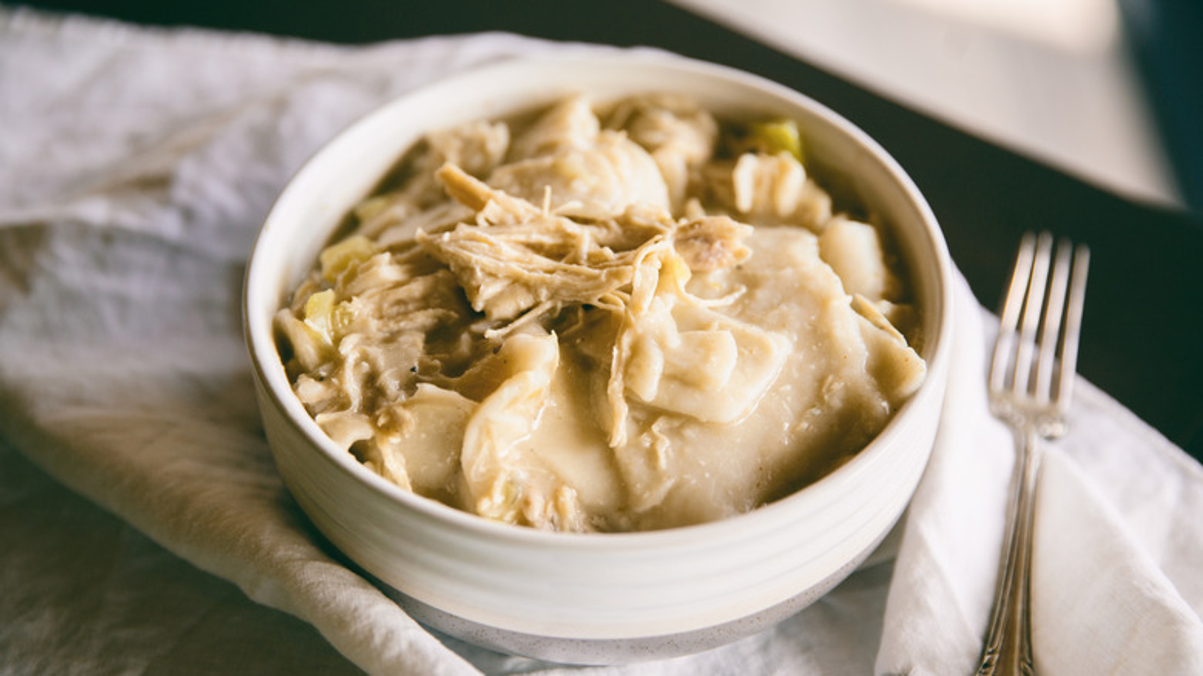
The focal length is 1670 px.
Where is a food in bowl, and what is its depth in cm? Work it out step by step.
Position in the image: (603, 321)
Opposite edges: (279, 326), (918, 312)
Size in pixels = √((918 − 279)² + (326 − 312)²) = 639 px
Physical size ≈ 15.3 cm
Distance = focal length × physical size / size in pixels = 1670 × 15.3 / 639 = 40.0 cm
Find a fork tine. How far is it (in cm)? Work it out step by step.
Position in the image: (1072, 327)
Opposite edges: (1061, 412), (1083, 246)
Size in pixels = √((1083 − 1061)² + (412 − 246)²) = 167 px
Physical size ≈ 4.8 cm
Distance = focal length × physical size / size in pixels = 1670 × 4.8 / 167 = 48.0 cm
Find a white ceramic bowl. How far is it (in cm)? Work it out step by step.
Position in the image: (591, 567)
Opposite edges: (245, 301), (906, 505)
Size in pixels = √((906 − 245)² + (505 − 301)²) = 692 px
Physical size ≈ 15.6 cm
Distance = focal length × physical size / size in pixels = 1670 × 15.6 / 692 = 37.6 cm
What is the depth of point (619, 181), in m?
0.44
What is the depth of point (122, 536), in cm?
44.7
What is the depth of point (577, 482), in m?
0.38
